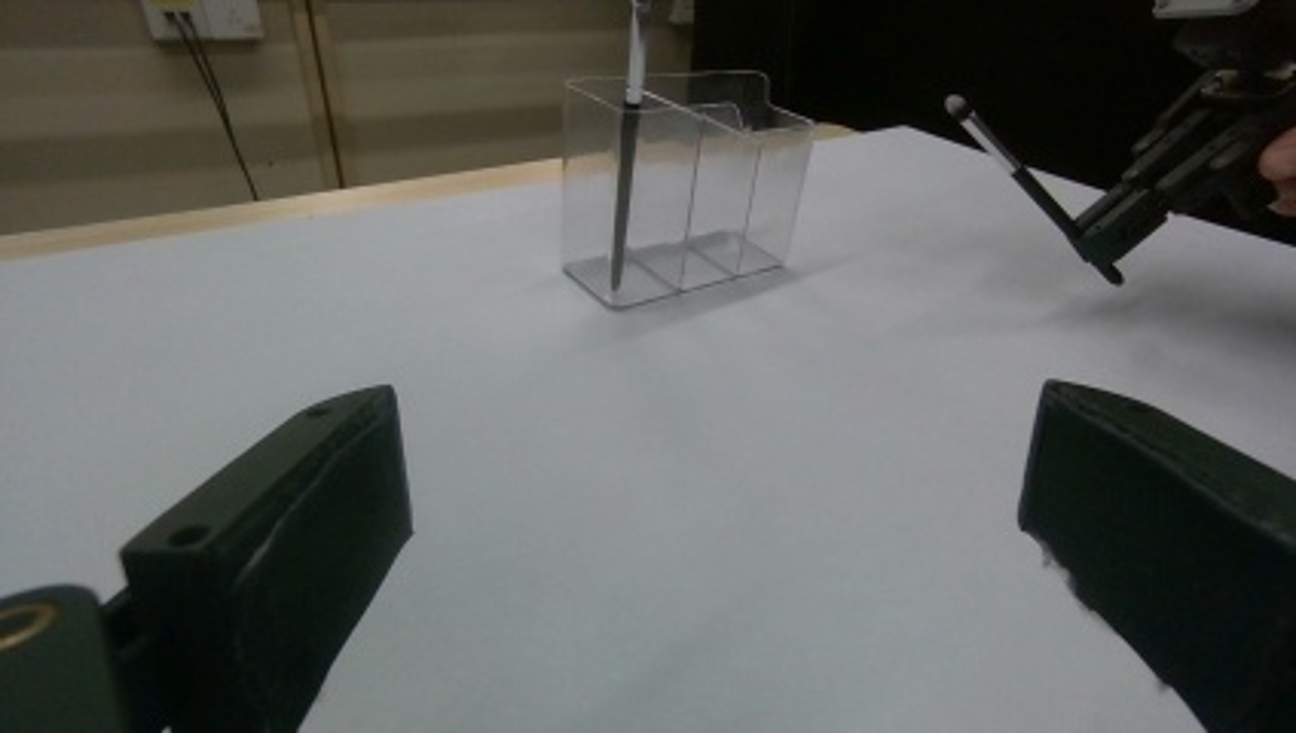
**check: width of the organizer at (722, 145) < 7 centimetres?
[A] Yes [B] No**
[B]

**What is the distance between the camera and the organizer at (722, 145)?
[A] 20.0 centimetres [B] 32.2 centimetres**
[B]

